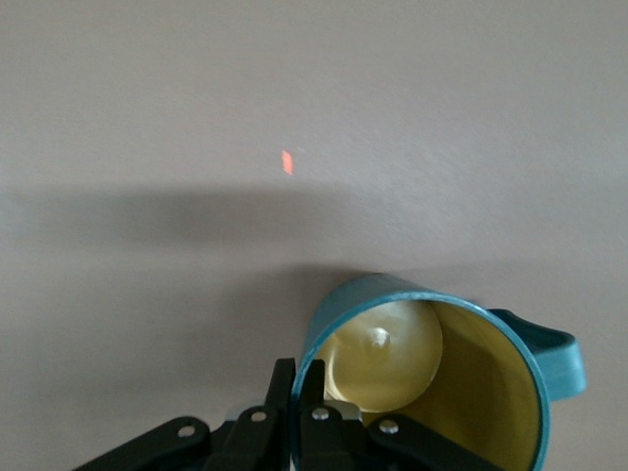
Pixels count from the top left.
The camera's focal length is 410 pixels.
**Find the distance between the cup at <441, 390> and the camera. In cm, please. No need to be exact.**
20 centimetres

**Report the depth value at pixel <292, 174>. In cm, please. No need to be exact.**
21 centimetres

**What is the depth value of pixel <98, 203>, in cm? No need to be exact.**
21 centimetres

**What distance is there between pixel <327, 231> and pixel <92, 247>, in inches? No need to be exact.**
5 inches

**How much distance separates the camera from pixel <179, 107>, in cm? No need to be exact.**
21 centimetres

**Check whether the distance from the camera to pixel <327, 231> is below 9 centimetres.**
no

